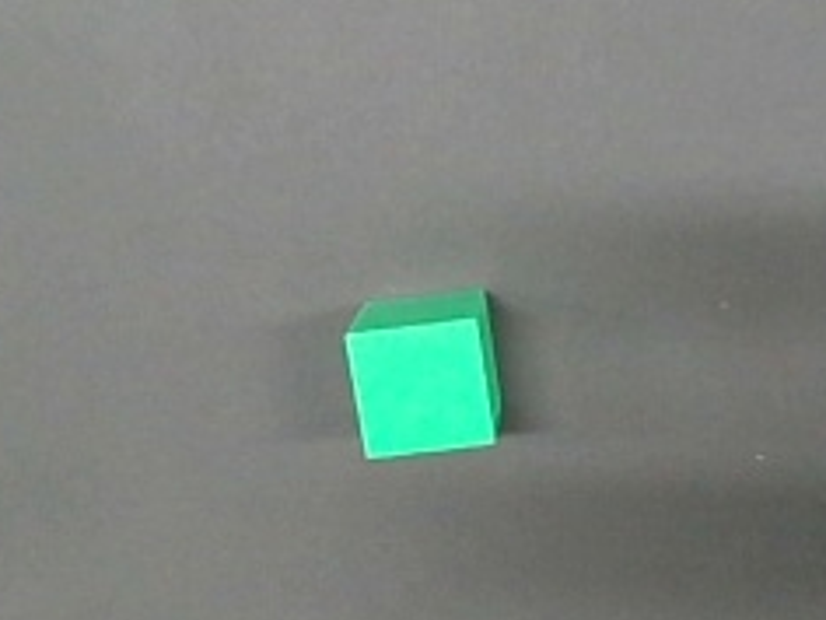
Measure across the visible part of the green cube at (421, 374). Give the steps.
True span ≈ 3.7 cm
Opposite edges: (353, 384), (495, 365)
Apparent span = √((495 − 353)² + (384 − 365)²) = 143 px
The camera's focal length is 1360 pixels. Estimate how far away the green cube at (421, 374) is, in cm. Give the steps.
Distance from the camera = focal length × true span / apparent span = 1360 × 3.7 / 143 = 35.2 cm
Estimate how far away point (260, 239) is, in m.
0.38
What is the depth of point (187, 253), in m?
0.38
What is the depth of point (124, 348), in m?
0.39
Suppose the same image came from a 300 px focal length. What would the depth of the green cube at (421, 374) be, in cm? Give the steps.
Distance from the camera = focal length × true span / apparent span = 300 × 3.7 / 143 = 7.8 cm
